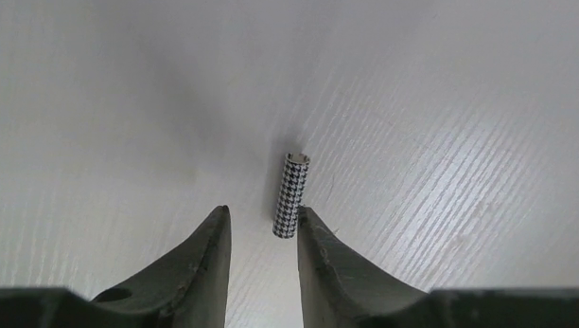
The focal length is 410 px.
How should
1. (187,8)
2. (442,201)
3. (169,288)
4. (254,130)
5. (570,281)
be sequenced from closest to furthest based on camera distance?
(169,288) → (187,8) → (254,130) → (442,201) → (570,281)

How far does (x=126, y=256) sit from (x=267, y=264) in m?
0.06

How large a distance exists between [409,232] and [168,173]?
110 mm

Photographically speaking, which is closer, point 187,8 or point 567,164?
point 187,8

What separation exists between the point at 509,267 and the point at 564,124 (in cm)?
7.8

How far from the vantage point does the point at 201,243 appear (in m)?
0.10

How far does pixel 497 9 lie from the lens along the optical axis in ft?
0.48

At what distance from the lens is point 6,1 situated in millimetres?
119

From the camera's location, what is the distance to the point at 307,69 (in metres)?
0.14

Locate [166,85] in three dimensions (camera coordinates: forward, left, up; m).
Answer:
(0.139, 0.043, 0.027)

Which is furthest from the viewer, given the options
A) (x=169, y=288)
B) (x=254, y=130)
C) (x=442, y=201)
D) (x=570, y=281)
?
(x=570, y=281)

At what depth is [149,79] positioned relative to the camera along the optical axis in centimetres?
13.7

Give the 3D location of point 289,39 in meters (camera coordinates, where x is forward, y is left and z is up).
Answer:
(0.139, 0.000, 0.042)

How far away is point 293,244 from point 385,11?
101 millimetres

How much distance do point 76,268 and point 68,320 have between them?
6.17 inches

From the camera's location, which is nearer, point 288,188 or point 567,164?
point 288,188

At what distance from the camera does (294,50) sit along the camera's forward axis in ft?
0.46

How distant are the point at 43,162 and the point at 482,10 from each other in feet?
0.55

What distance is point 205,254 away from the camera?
0.10 meters

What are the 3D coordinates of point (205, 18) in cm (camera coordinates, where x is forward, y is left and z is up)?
(13.1, 2.7, 4.7)

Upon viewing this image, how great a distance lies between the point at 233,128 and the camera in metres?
0.15

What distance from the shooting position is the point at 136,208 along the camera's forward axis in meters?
0.16
